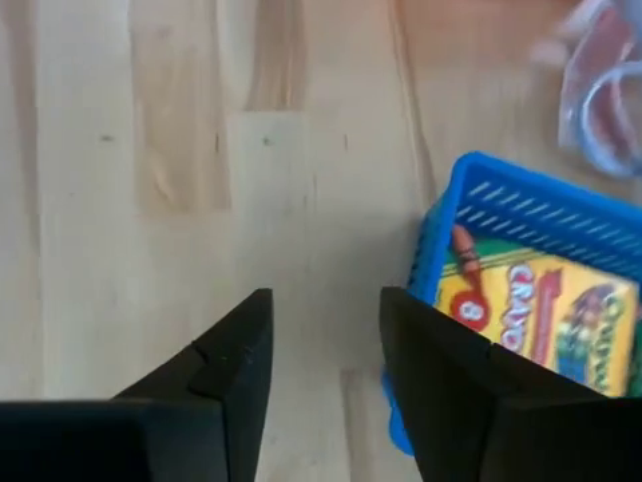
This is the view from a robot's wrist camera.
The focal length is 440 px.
Operator: Does the TCP fall short of the blue basket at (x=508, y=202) after 2 in along its heading?
Robot: yes
Operator: pointing at the blue basket: required horizontal and vertical move
No need to be exact.
Robot: Needs 3 in right and 0 in up to point at the blue basket.
